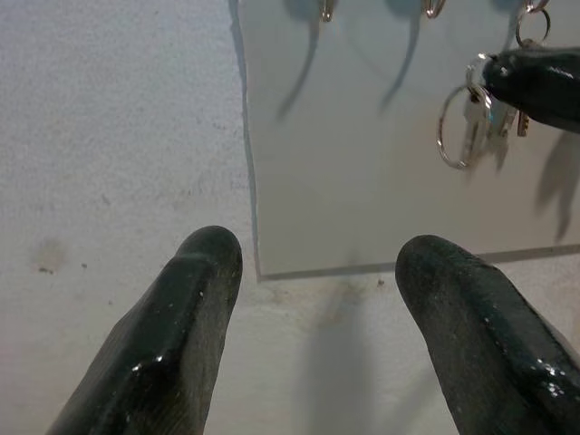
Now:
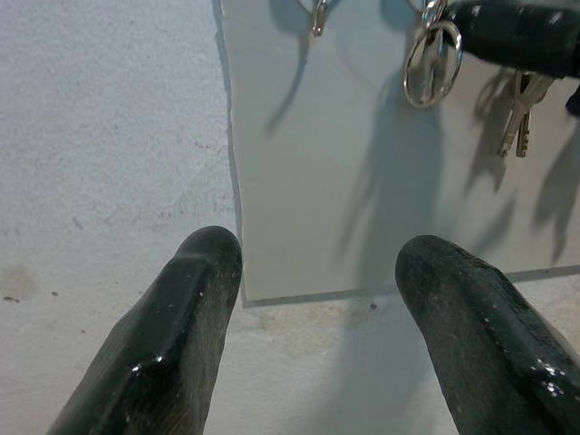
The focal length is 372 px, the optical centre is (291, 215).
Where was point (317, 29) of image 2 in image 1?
[326, 15]
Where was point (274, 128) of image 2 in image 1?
[286, 109]
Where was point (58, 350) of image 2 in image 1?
[87, 320]
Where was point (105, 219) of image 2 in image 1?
[131, 196]
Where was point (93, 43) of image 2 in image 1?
[121, 32]
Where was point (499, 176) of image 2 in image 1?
[502, 155]
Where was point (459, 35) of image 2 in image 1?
moved
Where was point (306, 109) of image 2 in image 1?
[316, 91]
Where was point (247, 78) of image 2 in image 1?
[262, 62]
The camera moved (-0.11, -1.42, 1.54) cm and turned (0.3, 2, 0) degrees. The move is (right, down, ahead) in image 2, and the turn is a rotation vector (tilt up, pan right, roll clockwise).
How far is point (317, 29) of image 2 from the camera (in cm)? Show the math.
Same point in image 1: (326, 15)
Lens distortion: small
With the camera's turn undone = (326, 15) rotated by (-0.3, -2, 0) degrees = (313, 18)
Parallax in y = 18 - 29 = -11 px
Pixels from centre = 18 - 215 = -197 px
Depth = (focal length * move down - pixels from centre * move ahead) / parallax = (372 * (-1.42) - (-197) * 1.54) / (-11) = (-528.24 - (-303.38)) / (-11) = -224.86 / (-11) = 20.4 cm
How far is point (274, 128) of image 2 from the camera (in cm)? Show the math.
Same point in image 1: (286, 109)
Lens distortion: small
With the camera's turn undone = (286, 109) rotated by (-0.3, -2, 0) degrees = (273, 111)
Parallax in y = 111 - 128 = -17 px
Pixels from centre = 111 - 215 = -104 px
Depth = (focal length * move down - pixels from centre * move ahead) / parallax = (372 * (-1.42) - (-104) * 1.54) / (-17) = (-528.24 - (-160.16)) / (-17) = -368.08 / (-17) = 21.7 cm
